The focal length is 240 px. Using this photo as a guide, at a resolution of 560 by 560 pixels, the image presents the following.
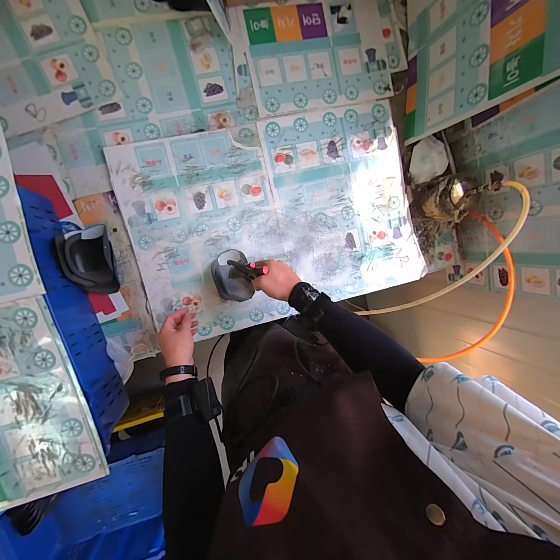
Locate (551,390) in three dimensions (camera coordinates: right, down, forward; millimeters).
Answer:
(740, 302, 664)

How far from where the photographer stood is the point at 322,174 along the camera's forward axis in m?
0.692

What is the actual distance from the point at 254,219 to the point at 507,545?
0.655 metres

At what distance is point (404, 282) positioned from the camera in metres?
0.747

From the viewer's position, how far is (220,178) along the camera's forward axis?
65.2cm

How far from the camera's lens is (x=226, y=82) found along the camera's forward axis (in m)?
0.644

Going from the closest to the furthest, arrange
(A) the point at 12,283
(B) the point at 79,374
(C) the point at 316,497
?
(C) the point at 316,497 → (A) the point at 12,283 → (B) the point at 79,374

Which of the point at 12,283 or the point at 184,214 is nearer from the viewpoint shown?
the point at 12,283

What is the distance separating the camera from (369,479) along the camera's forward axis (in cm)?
22.5

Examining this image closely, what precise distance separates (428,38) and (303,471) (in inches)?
39.21

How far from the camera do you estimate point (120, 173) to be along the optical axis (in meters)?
0.614

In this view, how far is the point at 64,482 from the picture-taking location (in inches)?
19.19

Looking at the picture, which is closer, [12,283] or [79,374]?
[12,283]

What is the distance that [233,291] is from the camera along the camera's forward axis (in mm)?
662

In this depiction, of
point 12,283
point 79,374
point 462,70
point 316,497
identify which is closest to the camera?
point 316,497

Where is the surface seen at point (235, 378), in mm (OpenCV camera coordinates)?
(-120, 265, 653)

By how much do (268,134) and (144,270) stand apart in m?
0.495

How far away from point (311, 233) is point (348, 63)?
18.94 inches

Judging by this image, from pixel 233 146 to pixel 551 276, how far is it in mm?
846

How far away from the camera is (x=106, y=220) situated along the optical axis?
632 millimetres

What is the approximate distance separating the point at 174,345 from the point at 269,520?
0.347 meters

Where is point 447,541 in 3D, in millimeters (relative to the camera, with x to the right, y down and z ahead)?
(120, 187, 175)
